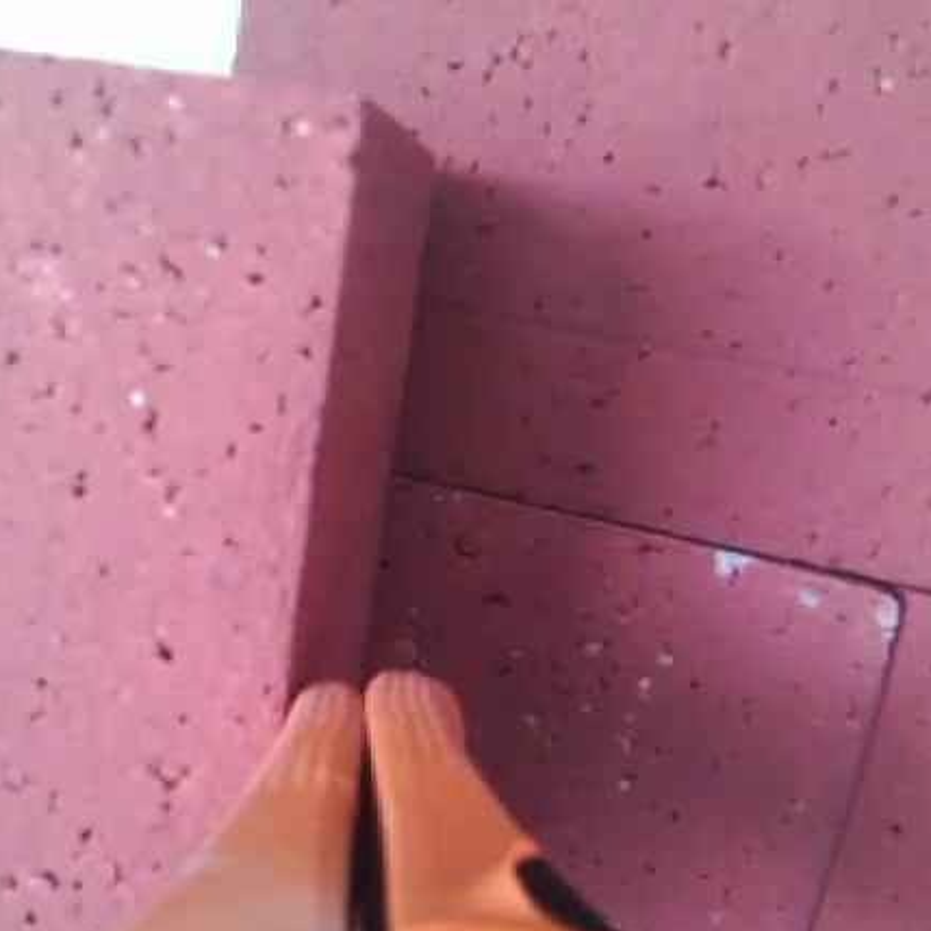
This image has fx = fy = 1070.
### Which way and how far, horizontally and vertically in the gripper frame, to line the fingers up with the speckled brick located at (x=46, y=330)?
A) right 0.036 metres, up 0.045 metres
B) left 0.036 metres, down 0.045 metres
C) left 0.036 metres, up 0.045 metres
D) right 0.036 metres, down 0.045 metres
C) left 0.036 metres, up 0.045 metres

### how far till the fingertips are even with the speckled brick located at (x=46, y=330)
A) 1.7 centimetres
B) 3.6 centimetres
A) 1.7 centimetres

